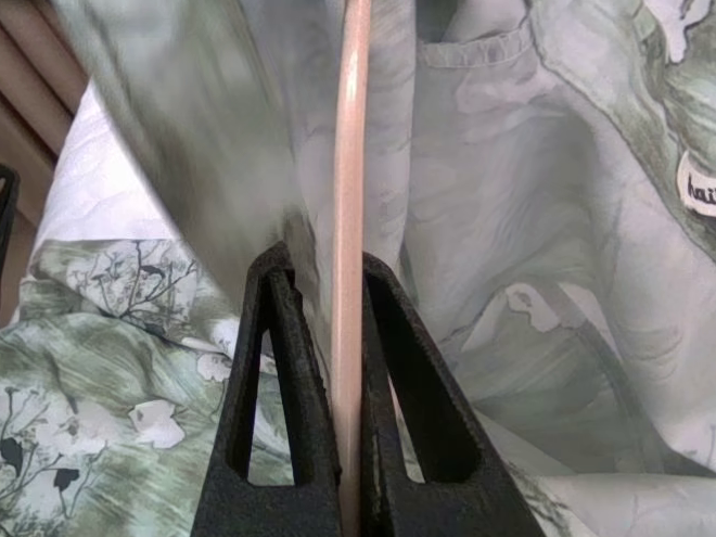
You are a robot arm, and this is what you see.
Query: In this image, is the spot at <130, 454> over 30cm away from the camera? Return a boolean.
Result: true
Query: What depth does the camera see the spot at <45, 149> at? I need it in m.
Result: 1.64m
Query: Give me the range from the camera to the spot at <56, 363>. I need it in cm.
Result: 41cm
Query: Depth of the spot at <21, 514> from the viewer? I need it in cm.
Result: 36cm
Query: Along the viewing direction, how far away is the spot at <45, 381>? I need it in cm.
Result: 41cm
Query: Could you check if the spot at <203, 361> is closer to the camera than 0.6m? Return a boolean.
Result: true
